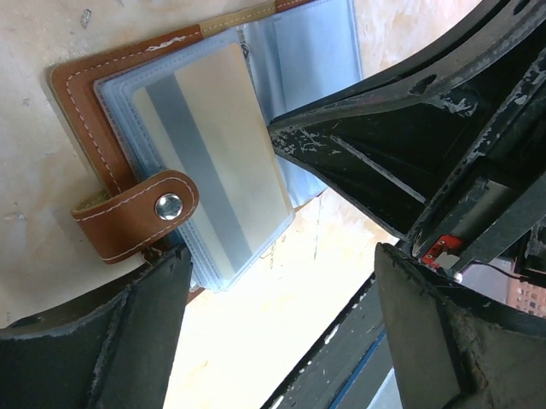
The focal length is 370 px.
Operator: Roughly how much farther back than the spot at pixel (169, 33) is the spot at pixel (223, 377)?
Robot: 5.8 centimetres
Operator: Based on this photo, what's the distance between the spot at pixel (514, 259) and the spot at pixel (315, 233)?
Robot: 24.4 centimetres
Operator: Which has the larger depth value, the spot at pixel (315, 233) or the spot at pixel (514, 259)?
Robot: The spot at pixel (514, 259)
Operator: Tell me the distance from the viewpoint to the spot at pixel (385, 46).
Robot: 24.7 centimetres
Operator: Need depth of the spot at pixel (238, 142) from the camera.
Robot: 15.6 centimetres
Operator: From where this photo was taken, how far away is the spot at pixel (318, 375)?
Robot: 26.6 centimetres
